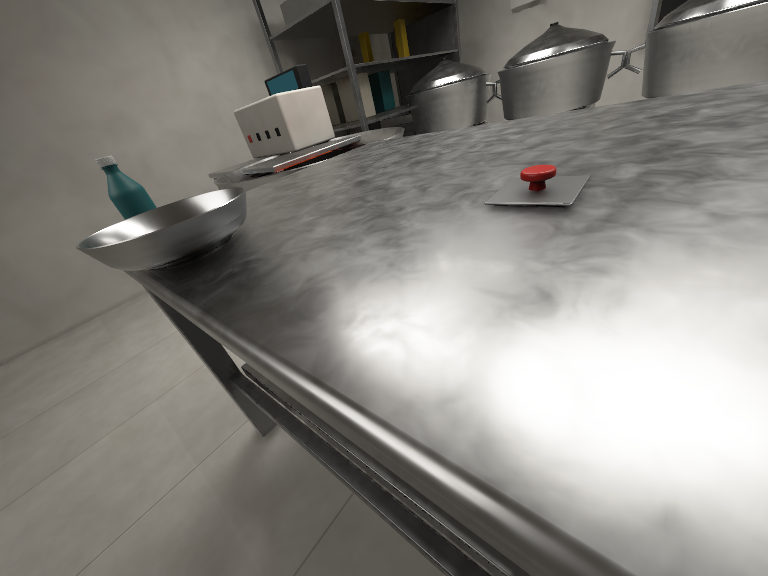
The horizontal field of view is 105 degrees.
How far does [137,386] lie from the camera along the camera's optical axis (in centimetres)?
166.5

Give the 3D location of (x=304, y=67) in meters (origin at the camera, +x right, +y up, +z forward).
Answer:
(-0.620, 1.721, 2.313)

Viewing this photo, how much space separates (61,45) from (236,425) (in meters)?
3.070

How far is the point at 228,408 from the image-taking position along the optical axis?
1.375 m

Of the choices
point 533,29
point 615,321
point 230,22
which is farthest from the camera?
point 533,29

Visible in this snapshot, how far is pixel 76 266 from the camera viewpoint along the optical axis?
96.59 inches

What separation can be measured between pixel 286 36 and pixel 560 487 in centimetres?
400.6

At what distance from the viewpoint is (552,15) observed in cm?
383.1

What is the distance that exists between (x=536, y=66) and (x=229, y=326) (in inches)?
134.59

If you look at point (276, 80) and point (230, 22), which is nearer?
point (276, 80)

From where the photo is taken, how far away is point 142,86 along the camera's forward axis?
100.24 inches

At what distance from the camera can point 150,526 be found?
1010 millimetres

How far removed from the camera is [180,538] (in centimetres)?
95.7

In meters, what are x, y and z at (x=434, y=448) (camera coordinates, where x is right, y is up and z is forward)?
(0.027, -0.086, 0.159)

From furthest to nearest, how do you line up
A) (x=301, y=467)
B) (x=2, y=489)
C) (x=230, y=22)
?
(x=230, y=22) → (x=2, y=489) → (x=301, y=467)

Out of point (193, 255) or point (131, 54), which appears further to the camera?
point (131, 54)

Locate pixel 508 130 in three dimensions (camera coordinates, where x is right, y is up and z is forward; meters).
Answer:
(0.370, 0.468, 0.880)

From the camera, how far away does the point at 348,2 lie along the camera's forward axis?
249.3 centimetres

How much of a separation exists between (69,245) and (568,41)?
4499 millimetres

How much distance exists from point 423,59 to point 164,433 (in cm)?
433.1

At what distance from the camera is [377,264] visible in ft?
1.157

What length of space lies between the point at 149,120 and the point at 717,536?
3691 millimetres

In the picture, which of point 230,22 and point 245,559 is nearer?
point 245,559
